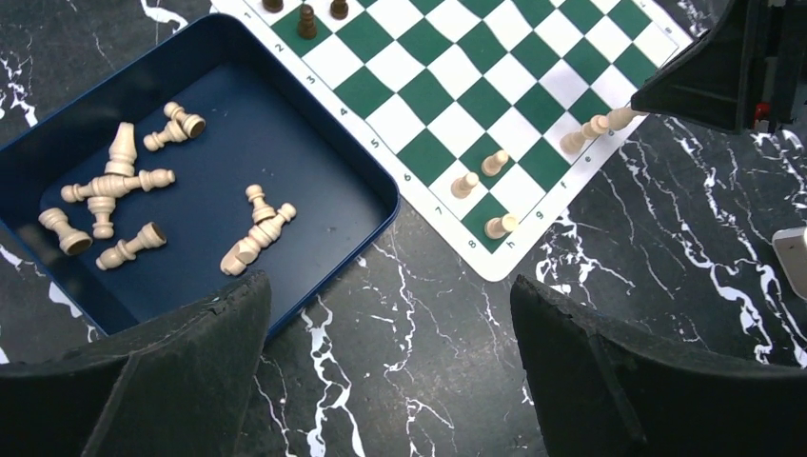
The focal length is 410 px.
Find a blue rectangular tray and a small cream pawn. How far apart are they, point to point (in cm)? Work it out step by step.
Blue rectangular tray: at (273, 143), depth: about 31.4 cm
Small cream pawn: at (74, 240), depth: about 26.3 cm
Difference in the image plane: about 13.6 cm
Depth difference = 31.4 - 26.3 = 5.1 cm
Distance = sqrt(difference in the image plane^2 + depth difference^2) = sqrt(13.6^2 + 5.1^2) = 14.5 cm
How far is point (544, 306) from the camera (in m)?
0.115
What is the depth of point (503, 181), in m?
0.344
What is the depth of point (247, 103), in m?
0.316
